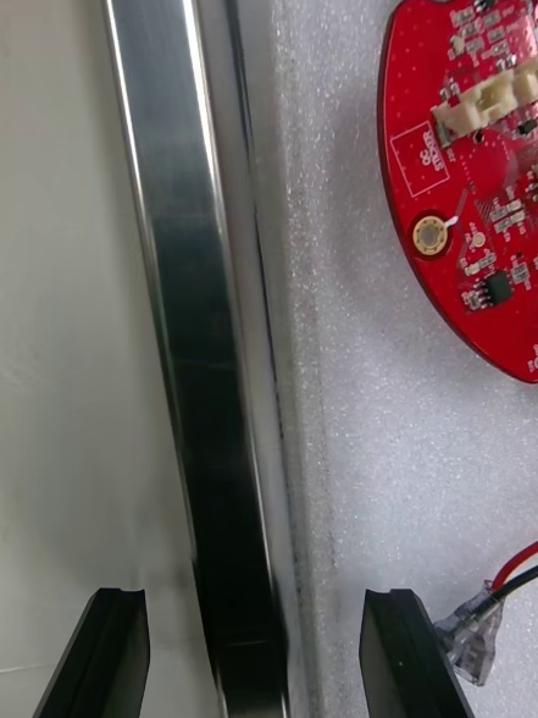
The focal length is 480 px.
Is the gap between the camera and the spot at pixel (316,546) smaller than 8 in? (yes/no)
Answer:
Yes.
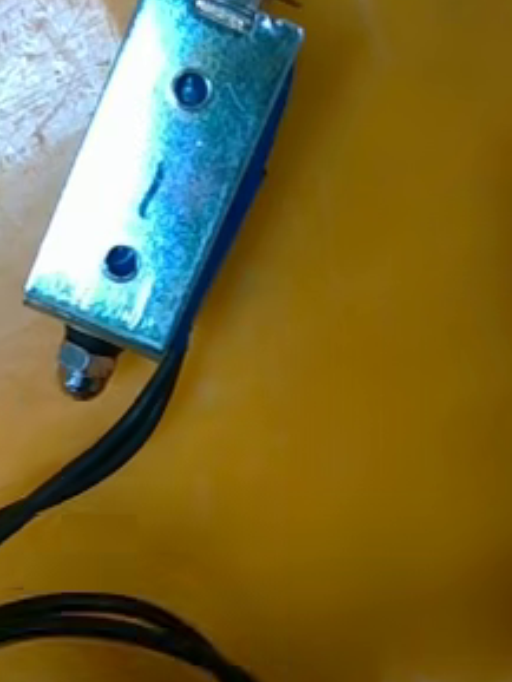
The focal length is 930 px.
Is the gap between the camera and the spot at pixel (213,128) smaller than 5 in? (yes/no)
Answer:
Yes.
